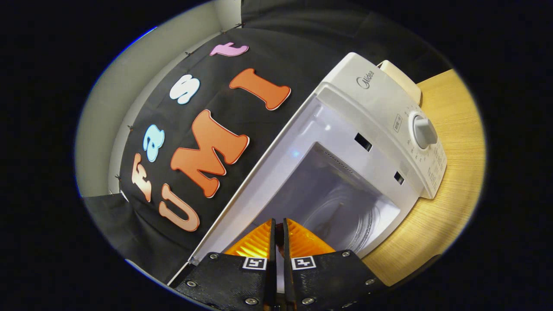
Which of point [237, 157] and point [338, 134] is at the greater distance from the camera?
Answer:
Point [237, 157].
Camera-to-white microwave at [376, 99] range? Report lengths in centimetres.
Answer:
~8.3 centimetres.
What distance separates point [215, 238] from the camera? Report lengths in centimetres.
Answer:
~12.2 centimetres.
Tell me the distance from the camera to point [226, 144]. Report lengths in centimetres.
Answer:
~58.3 centimetres.
